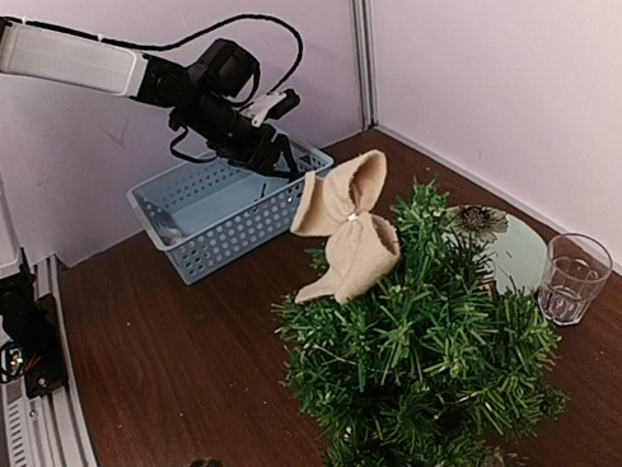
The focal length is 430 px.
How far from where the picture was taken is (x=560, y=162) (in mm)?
568

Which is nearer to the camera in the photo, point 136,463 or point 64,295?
point 136,463

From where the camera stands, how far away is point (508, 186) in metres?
0.68

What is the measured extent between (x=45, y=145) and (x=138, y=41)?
0.765ft

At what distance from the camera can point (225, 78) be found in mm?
541

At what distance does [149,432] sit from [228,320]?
180 mm

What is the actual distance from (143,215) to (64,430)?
32.6cm

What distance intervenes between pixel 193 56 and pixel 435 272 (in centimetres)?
65.0

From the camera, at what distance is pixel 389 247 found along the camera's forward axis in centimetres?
22.2

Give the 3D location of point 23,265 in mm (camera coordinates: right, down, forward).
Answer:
(-375, 37, 476)

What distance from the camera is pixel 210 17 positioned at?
26.56 inches

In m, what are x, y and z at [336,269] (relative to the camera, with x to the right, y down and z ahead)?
(0.015, 0.021, 0.250)

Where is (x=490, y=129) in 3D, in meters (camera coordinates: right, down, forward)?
(0.297, -0.178, 0.666)

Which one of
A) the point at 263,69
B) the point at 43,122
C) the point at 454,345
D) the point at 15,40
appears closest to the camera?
the point at 454,345

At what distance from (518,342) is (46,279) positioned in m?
0.75

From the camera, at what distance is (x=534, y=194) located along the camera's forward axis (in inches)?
25.13

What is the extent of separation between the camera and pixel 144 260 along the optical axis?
2.208 feet

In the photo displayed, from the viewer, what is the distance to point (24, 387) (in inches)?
19.40

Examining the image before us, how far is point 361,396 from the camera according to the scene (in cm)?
24.1

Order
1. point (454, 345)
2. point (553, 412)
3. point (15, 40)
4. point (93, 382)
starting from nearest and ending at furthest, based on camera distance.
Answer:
point (454, 345) → point (553, 412) → point (15, 40) → point (93, 382)

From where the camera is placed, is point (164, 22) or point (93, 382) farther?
point (164, 22)

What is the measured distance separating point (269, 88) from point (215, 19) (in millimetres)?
177

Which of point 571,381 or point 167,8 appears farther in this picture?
point 167,8
